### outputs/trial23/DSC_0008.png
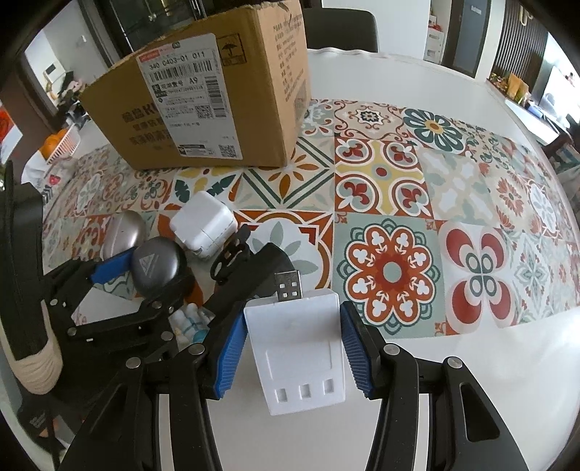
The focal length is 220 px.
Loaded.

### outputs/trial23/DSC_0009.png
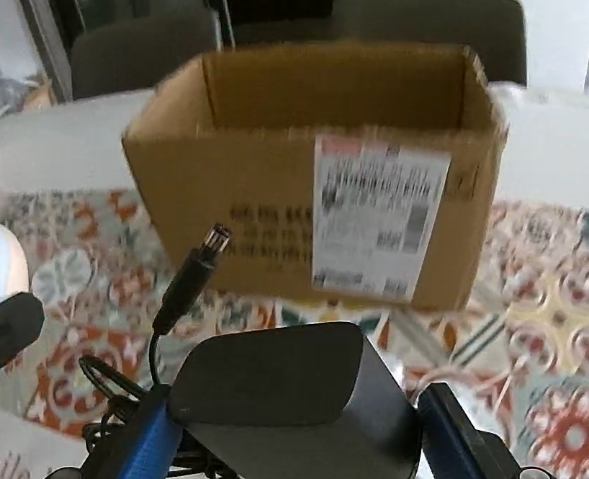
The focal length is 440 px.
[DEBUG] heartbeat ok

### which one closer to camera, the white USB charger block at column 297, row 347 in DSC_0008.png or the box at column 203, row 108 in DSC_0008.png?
The white USB charger block

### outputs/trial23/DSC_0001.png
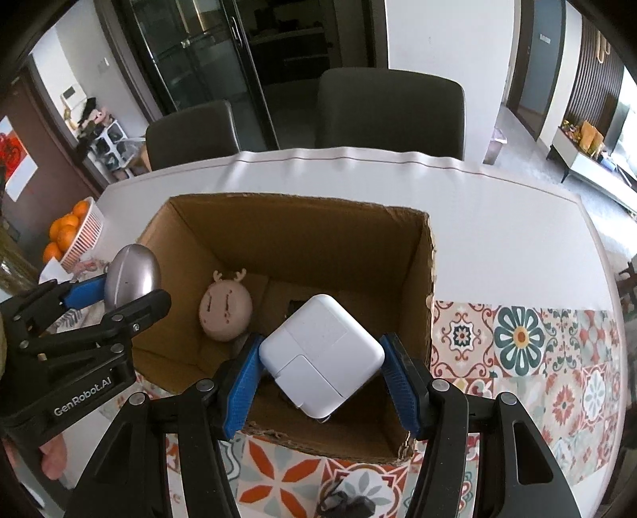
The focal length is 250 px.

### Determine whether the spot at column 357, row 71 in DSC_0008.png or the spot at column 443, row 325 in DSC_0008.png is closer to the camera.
The spot at column 443, row 325 in DSC_0008.png

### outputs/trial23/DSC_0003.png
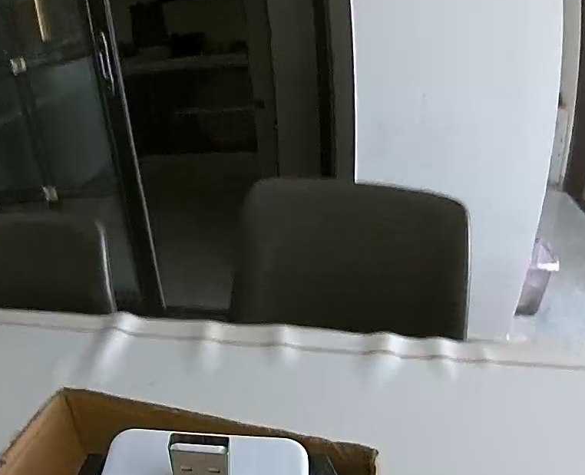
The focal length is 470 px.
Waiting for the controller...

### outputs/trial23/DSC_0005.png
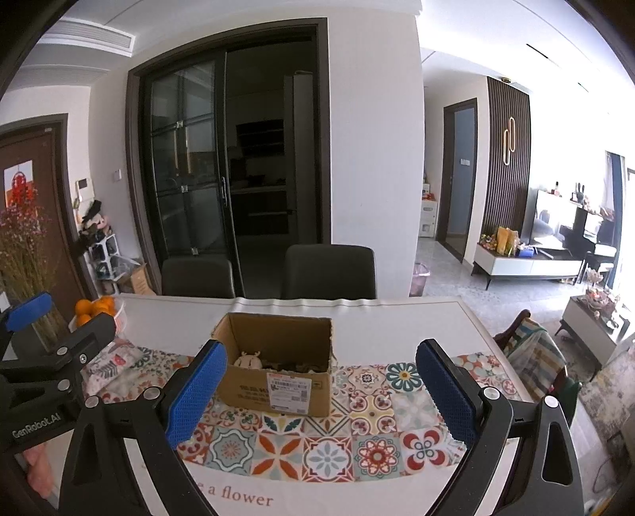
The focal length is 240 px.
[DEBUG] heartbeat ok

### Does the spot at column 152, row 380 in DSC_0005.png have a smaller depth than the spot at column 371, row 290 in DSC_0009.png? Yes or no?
No

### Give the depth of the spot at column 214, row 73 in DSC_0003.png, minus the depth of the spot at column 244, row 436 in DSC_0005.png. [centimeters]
284.0 centimetres

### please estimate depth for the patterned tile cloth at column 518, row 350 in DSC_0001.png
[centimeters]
Around 22.6 centimetres

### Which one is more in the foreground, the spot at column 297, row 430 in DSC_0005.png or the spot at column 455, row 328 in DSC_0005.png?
The spot at column 297, row 430 in DSC_0005.png

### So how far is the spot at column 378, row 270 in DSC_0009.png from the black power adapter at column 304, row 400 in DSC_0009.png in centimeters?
Around 22.5 centimetres

